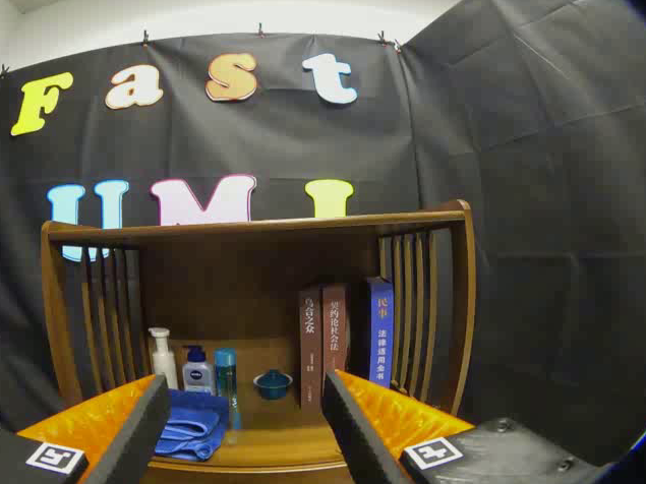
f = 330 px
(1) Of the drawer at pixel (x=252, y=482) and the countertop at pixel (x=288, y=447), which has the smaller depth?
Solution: The drawer
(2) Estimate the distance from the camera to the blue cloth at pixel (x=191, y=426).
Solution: Roughly 0.385 metres
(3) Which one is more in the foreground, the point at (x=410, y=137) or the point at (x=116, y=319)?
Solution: The point at (x=116, y=319)
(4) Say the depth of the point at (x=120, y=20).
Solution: Roughly 1.094 metres
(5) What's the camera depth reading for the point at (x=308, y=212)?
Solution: Roughly 1.135 metres
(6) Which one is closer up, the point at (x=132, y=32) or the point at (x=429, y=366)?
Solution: The point at (x=429, y=366)
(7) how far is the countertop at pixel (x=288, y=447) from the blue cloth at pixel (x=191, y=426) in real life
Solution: Roughly 0.151 metres
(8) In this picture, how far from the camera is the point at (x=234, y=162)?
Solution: Roughly 1.089 metres
